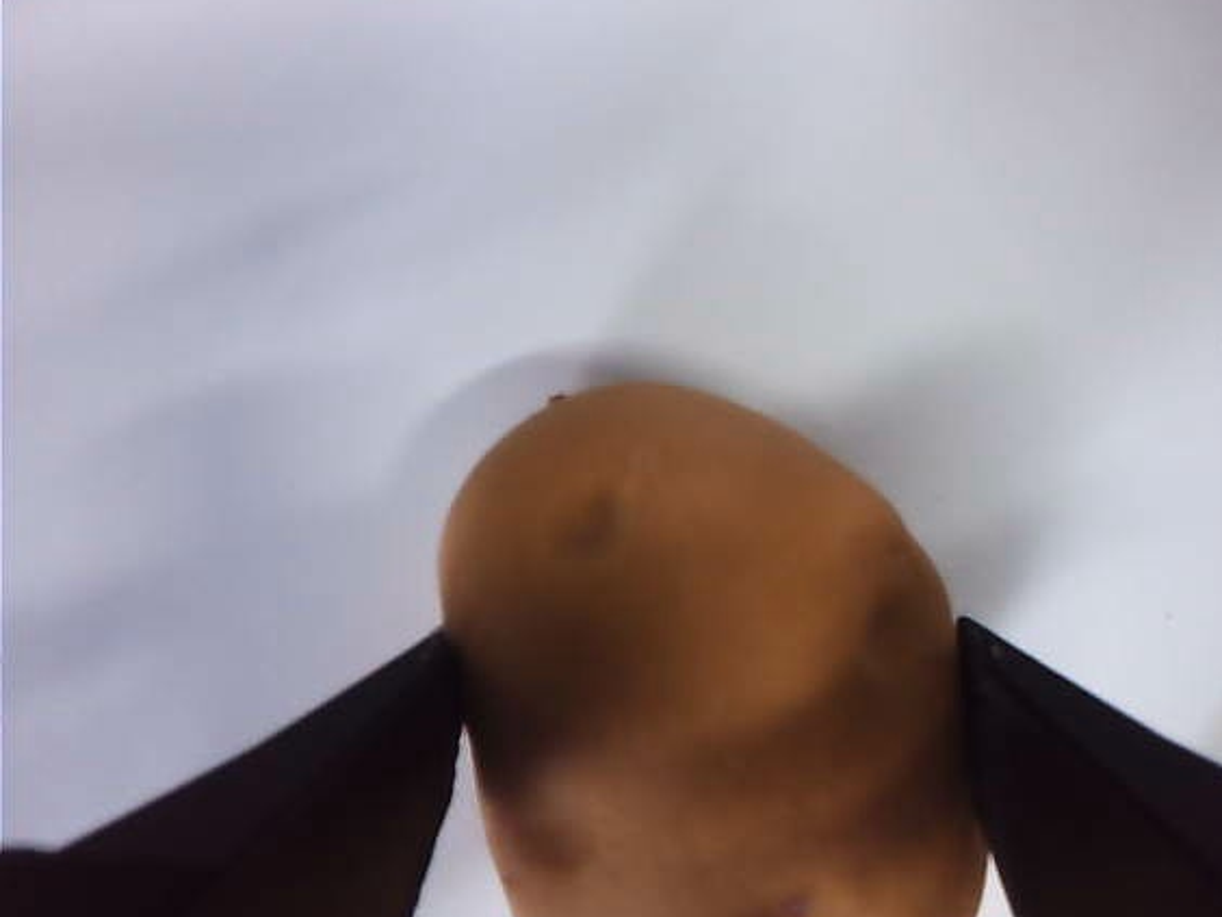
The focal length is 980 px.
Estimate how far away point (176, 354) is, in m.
0.165
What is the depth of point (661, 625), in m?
0.107
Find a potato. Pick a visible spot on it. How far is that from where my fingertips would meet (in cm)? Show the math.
Where the fingertips would meet: pixel (708, 655), depth ≈ 13.3 cm
Potato: pixel (700, 623), depth ≈ 10.7 cm
Ahead = object depth - fingertip depth = 10.7 - 13.3 = -2.6 cm
Right of the fingertips ≈ -0.1 cm
Down from the fingertips ≈ -0.9 cm
Distance = √(ahead² + right² + down²) = √((-2.6)² + (-0.1)² + (-0.9)²) = 2.8 cm
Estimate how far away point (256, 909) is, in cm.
7.9
